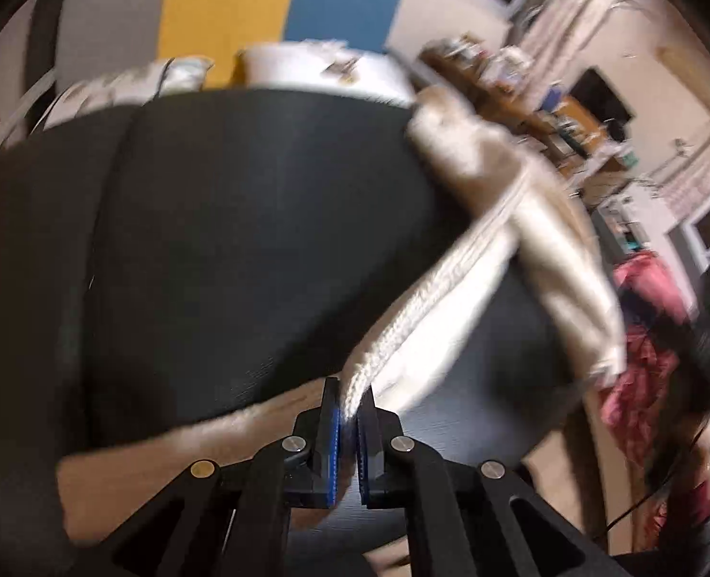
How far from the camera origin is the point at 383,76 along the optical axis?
678 millimetres

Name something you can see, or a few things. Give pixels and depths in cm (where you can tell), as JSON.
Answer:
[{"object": "black padded chair seat", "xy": [238, 240], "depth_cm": 20.7}, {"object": "cream knit sweater", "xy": [448, 298]}]

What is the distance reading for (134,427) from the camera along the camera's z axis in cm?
11.8

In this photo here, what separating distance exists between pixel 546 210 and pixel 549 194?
51 millimetres

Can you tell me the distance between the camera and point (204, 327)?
16.3 cm

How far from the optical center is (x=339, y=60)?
24.30 inches

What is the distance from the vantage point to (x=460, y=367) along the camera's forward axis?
21.8 centimetres

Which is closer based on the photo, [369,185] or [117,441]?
[117,441]

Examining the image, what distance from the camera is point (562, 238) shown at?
0.932ft

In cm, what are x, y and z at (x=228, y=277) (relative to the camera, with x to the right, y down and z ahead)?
(-8.7, -0.8, 18.9)

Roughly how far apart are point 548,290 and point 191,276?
0.360 meters

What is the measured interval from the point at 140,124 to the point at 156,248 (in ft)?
0.679

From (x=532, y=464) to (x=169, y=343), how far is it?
308mm

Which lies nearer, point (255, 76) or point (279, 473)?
point (279, 473)

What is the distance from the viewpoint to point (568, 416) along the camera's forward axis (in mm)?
234

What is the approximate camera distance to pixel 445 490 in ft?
0.182

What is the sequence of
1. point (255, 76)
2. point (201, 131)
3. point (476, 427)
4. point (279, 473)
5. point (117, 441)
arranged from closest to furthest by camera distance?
point (279, 473) < point (117, 441) < point (476, 427) < point (201, 131) < point (255, 76)

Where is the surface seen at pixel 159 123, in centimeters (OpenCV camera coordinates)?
(-22.4, -19.7, 24.6)
